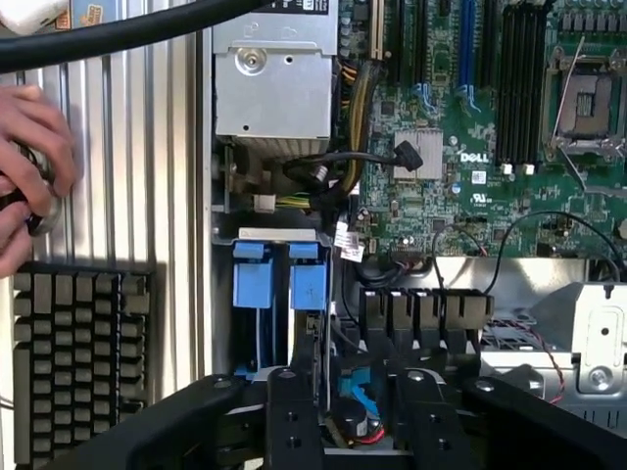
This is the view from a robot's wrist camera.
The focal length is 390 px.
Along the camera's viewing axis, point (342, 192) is 290 mm out.
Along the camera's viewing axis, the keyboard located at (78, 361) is 358 mm out.
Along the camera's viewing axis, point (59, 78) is 365 mm out.
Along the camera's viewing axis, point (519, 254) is 370 mm out.
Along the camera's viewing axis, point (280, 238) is 223 mm out.
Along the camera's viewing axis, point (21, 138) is 328 mm out.
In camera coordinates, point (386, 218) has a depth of 364 mm.
